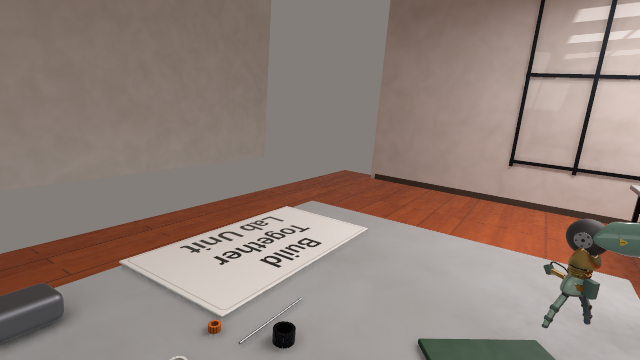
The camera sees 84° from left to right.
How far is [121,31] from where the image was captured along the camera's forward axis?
16.588 ft

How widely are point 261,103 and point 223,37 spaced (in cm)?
161.7

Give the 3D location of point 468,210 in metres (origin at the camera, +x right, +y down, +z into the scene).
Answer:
(2.098, 0.431, 5.005)

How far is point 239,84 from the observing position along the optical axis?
23.404 feet

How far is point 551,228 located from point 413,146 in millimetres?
2466

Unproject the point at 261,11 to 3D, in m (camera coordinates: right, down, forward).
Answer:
(-1.203, -3.465, 7.283)

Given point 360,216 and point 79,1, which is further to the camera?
point 79,1

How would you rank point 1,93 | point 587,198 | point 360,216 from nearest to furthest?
point 360,216
point 1,93
point 587,198

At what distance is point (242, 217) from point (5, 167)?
116.31 inches

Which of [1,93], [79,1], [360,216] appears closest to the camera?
[360,216]

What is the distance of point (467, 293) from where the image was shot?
1095 mm

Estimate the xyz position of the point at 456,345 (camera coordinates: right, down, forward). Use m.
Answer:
(0.317, 0.384, 0.822)

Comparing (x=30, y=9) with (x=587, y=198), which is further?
(x=587, y=198)

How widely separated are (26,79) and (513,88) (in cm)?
648.6

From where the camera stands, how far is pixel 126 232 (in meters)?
3.296

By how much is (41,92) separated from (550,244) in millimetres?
6270

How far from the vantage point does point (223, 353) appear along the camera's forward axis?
0.758m

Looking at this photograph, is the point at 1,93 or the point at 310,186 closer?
the point at 1,93

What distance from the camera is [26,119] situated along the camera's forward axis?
4315 mm

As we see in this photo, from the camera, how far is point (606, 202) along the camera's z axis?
4.878 metres

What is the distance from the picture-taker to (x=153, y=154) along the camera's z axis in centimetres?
581.9

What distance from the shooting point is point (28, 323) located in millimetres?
759

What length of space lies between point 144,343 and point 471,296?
2.945 ft
